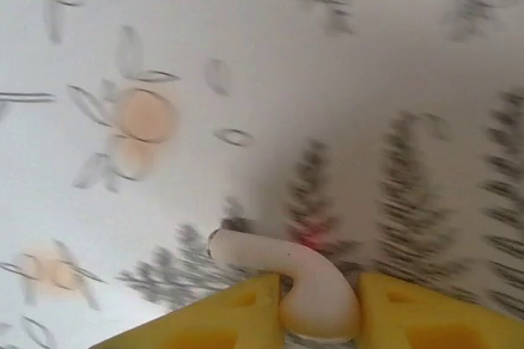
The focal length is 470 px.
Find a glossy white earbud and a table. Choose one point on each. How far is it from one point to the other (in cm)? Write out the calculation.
Glossy white earbud: at (315, 306), depth ≈ 8.7 cm
Table: at (433, 48), depth ≈ 8.4 cm
Gap across the image ≈ 5.2 cm
Depth gap = 8.7 − 8.4 = 0.3 cm
Distance = √(gap across the image² + depth gap²) = √(5.2² + 0.3²) = 5.2 cm
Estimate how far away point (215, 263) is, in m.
0.098
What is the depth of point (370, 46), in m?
0.086
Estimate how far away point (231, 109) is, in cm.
9.2
